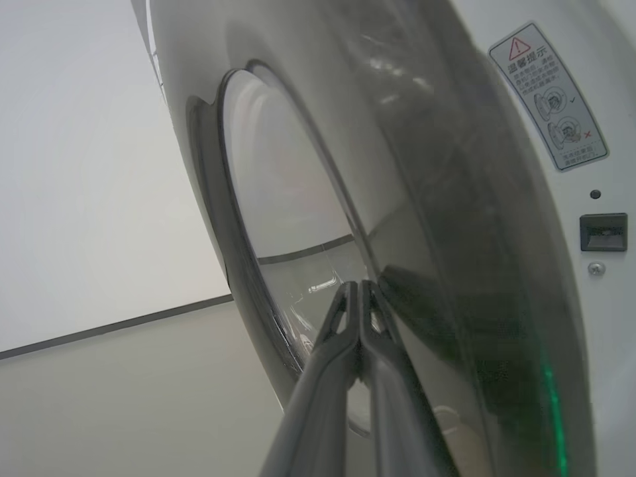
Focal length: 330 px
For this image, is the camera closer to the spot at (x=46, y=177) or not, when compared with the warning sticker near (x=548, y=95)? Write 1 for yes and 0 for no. 0
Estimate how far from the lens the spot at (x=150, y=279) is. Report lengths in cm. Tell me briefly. It's 165.8 centimeters away.
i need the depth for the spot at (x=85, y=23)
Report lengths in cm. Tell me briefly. 138.6 centimeters or so.
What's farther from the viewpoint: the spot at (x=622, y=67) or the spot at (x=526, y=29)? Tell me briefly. That would be the spot at (x=526, y=29).
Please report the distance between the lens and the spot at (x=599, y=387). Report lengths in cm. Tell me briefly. The camera is 16.5 centimeters from the spot at (x=599, y=387).
